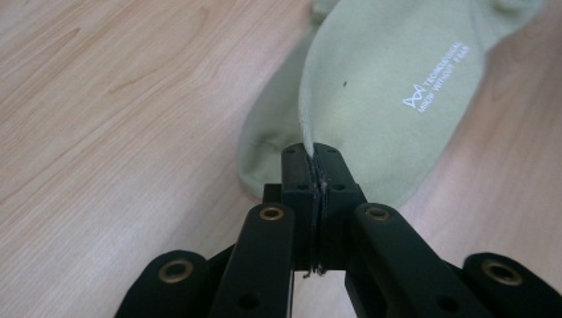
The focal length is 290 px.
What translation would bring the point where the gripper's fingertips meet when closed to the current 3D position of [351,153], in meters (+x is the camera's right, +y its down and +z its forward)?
(0.021, -0.010, 0.011)

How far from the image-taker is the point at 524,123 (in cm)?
21.0

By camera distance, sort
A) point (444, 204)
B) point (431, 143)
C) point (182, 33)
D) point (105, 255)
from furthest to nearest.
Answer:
point (182, 33)
point (444, 204)
point (105, 255)
point (431, 143)

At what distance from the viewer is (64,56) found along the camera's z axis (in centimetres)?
20.7

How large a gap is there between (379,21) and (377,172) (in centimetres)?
7.1

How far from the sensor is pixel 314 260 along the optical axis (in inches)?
3.36

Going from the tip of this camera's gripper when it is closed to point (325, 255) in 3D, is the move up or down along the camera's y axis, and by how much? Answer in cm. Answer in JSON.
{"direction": "down", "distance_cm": 2.1}

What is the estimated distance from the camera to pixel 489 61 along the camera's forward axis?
0.750 feet

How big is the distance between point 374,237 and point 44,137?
0.216 metres

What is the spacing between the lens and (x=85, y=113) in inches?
7.60

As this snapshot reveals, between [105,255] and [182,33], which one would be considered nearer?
[105,255]

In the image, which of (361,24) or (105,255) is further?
(105,255)

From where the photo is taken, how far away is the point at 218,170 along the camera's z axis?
0.186 m

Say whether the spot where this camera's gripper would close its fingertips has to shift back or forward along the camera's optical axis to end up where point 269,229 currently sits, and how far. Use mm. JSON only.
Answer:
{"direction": "back", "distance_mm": 45}

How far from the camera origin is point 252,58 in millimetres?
215

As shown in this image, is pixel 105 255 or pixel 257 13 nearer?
pixel 105 255

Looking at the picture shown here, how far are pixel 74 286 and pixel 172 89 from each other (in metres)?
0.134

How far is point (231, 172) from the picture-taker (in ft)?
0.609

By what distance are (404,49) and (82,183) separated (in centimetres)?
19.9

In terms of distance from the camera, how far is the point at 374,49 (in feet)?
0.437

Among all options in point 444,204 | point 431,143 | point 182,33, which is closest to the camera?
point 431,143

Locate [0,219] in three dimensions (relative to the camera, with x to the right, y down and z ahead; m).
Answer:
(-0.166, 0.035, 0.169)

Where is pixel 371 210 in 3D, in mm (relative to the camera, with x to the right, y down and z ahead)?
(24, 13, 76)

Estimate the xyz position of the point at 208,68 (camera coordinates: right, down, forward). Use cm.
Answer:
(-5.3, -6.7, 21.0)

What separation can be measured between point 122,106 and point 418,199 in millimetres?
207

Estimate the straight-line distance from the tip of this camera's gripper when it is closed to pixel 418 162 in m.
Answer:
0.050
